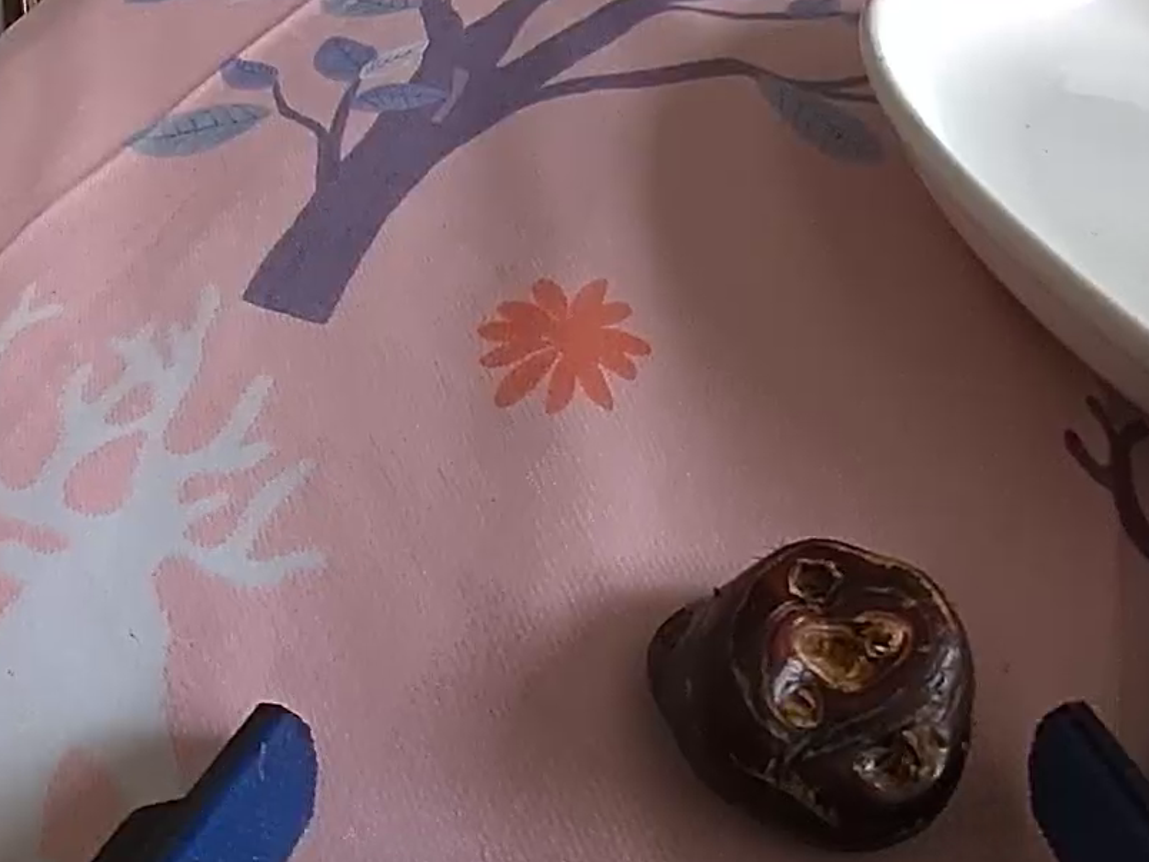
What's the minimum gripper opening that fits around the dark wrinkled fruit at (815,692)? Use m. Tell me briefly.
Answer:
Around 0.040 meters across.
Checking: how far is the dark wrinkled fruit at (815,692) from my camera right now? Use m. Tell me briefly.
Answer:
Looks like 0.104 meters.
